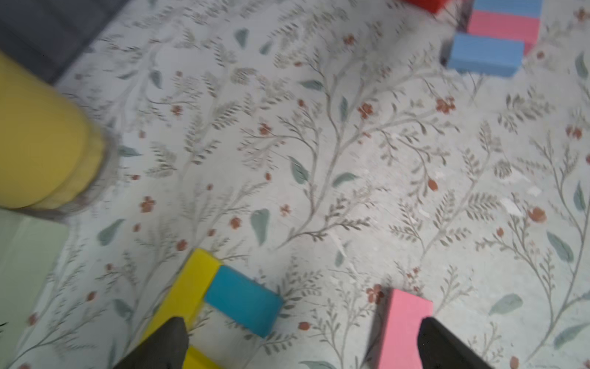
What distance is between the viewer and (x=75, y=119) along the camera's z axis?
23.6 centimetres

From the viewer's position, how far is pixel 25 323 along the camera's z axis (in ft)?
0.793

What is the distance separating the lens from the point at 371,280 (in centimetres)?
20.3

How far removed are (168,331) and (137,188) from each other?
0.753 ft

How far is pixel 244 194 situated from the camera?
0.247 m

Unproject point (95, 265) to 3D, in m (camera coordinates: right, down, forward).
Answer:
(-0.199, 0.076, 0.251)

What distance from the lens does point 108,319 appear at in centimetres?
23.1

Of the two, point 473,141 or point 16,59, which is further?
point 16,59

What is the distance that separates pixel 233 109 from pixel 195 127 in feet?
0.156

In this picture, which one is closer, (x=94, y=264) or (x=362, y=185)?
(x=362, y=185)

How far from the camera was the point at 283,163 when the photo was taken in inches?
9.87

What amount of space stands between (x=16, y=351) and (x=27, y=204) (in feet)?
0.432

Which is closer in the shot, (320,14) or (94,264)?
(94,264)

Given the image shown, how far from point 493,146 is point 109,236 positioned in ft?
1.245

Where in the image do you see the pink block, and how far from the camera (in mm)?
(403, 343), 172 mm

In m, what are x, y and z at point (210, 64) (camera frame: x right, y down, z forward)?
(-0.104, -0.139, 0.311)

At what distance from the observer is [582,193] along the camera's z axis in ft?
0.639

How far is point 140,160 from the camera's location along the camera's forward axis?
28.3 cm
